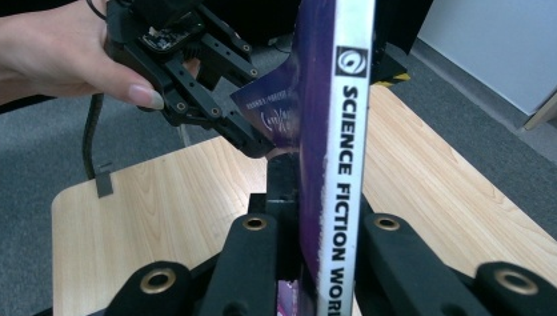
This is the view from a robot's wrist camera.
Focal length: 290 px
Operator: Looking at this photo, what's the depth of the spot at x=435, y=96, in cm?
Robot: Around 145.4 cm
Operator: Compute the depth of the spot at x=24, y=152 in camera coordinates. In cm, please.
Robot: Around 124.4 cm
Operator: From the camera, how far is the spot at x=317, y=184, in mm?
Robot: Around 61 mm
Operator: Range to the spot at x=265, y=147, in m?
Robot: Around 0.204 m
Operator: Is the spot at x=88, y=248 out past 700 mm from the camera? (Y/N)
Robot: N
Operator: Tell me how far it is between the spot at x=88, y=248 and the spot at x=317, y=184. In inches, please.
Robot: Around 16.3 in
